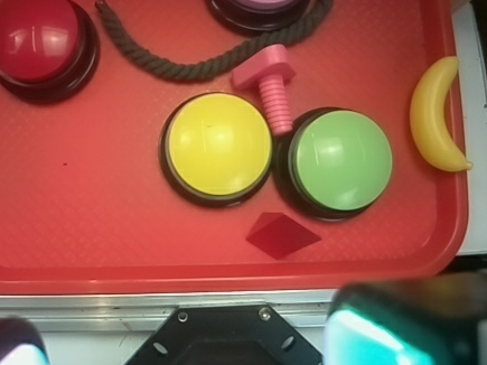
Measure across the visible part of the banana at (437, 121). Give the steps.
True size ≈ 8.2 cm
Edges: (430, 66), (444, 170)
Size in pixels = √((444 - 430)² + (170 - 66)²) = 105 px
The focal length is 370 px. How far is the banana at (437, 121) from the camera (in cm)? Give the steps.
Depth = focal length × true size / size in pixels = 370 × 8.2 / 105 = 28.9 cm
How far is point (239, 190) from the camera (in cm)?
26.0
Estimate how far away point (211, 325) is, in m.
0.26
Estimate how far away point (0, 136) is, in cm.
28.6
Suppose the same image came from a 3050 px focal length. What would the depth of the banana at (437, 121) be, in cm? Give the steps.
Depth = focal length × true size / size in pixels = 3050 × 8.2 / 105 = 238.2 cm
